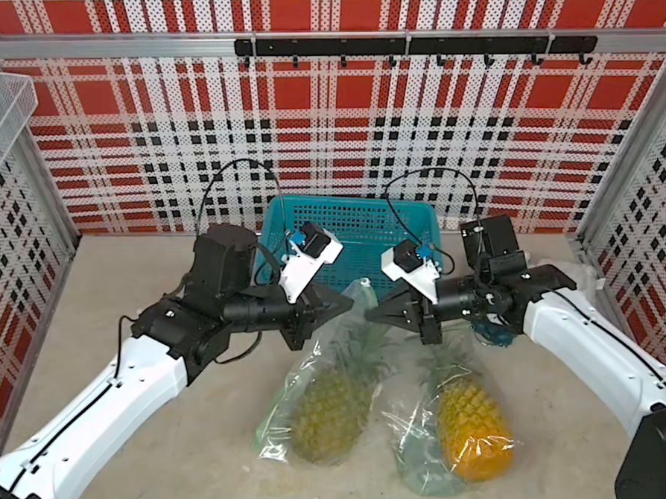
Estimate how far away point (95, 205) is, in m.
1.21
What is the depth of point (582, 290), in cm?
98.4
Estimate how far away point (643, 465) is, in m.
0.48
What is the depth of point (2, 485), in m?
0.42
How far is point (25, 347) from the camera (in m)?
1.10
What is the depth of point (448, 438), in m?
0.84
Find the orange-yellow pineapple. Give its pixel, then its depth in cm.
(477, 430), 82.6 cm
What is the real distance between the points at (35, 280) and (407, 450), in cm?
82.1
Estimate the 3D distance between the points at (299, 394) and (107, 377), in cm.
41.1
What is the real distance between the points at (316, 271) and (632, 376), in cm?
33.5
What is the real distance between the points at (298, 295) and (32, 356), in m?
0.71
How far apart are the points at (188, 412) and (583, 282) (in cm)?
74.6
